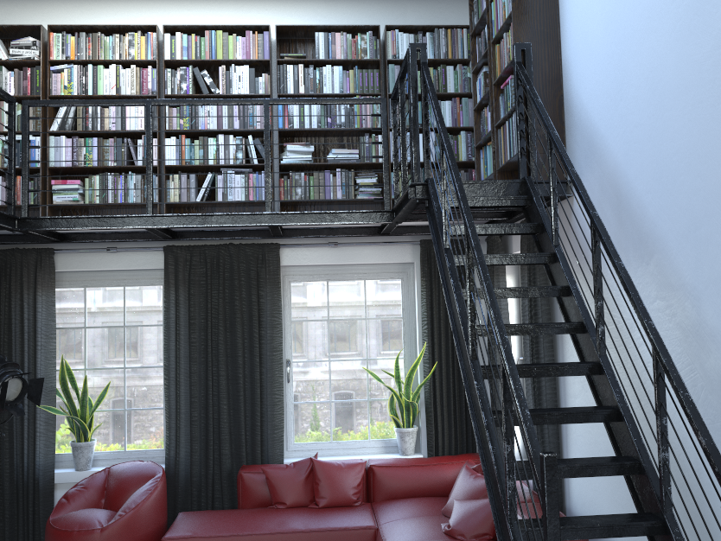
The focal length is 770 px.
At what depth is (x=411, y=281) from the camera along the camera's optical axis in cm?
657

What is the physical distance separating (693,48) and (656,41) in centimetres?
34

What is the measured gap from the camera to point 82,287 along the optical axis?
6.40m

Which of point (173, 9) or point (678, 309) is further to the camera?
point (173, 9)

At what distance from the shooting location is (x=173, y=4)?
646cm

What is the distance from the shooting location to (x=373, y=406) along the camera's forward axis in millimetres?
6503

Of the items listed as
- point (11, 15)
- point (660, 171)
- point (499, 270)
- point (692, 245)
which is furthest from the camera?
point (11, 15)

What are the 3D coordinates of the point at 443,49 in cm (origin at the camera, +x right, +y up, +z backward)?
(69, 183, -630)

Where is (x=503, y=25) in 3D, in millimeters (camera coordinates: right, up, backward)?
(902, 1545, -4778)

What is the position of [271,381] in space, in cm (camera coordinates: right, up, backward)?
(-71, -89, -620)

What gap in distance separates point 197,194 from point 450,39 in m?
2.45

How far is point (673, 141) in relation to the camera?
125 inches

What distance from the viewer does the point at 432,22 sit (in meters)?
6.58

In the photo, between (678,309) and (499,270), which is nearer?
(678,309)

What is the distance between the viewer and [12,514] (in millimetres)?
6047

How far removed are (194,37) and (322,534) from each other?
3.94 metres

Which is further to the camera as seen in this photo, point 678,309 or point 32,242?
point 32,242

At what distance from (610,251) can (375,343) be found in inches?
141

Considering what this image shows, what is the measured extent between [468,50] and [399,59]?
1.94 feet

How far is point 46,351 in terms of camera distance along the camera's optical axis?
6.12 metres

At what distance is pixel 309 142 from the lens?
21.1 ft

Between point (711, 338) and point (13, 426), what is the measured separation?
17.2ft

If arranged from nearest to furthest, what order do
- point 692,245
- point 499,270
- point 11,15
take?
point 692,245 < point 499,270 < point 11,15
